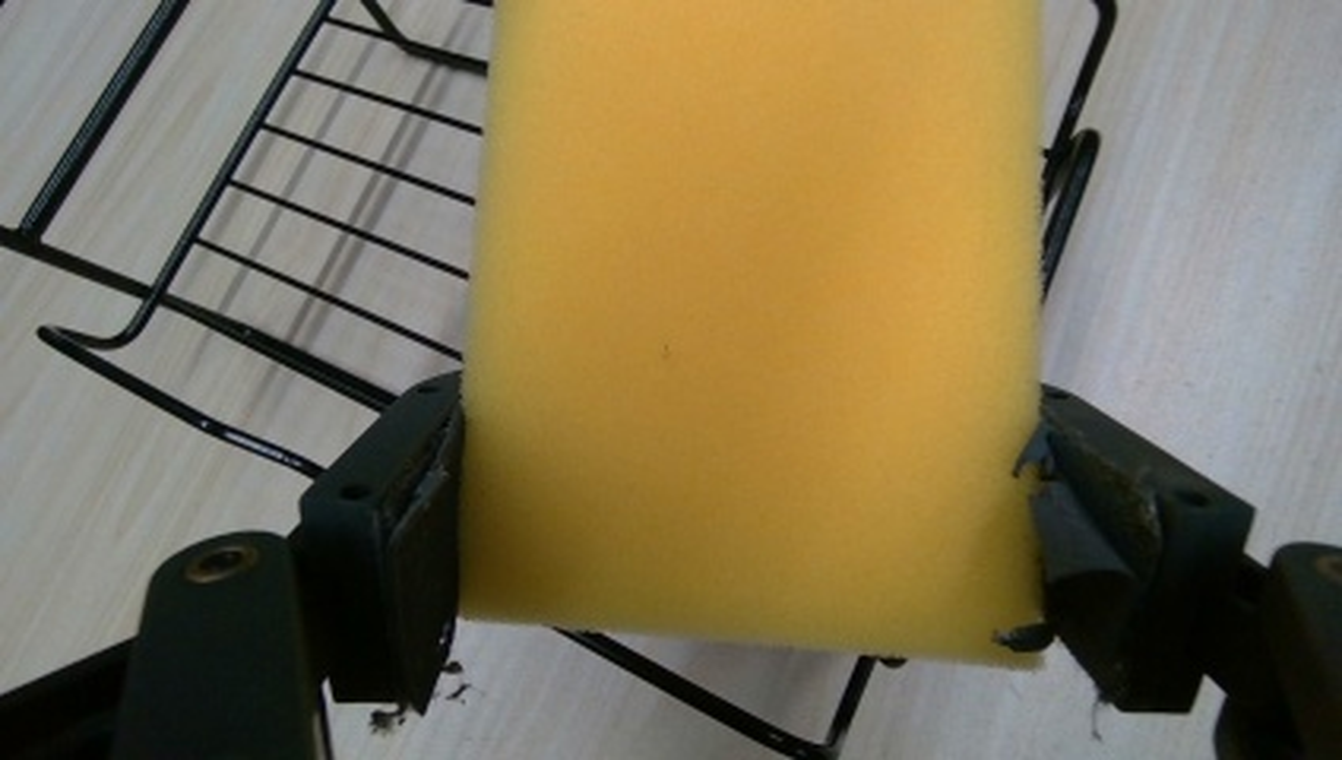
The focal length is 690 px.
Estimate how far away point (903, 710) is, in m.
0.15
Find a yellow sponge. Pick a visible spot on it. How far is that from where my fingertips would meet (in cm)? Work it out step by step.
Where the fingertips would meet: at (729, 426), depth ≈ 11.4 cm
Yellow sponge: at (751, 356), depth ≈ 8.2 cm
Ahead = object depth − fingertip depth = 8.2 − 11.4 = -3.2 cm
Right of the fingertips ≈ 0.0 cm
Down from the fingertips ≈ -1.0 cm
Distance = √(ahead² + right² + down²) = √((-3.2)² + 0.0² + (-1.0)²) = 3.4 cm
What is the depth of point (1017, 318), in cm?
8.2
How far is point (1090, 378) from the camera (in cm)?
16.3
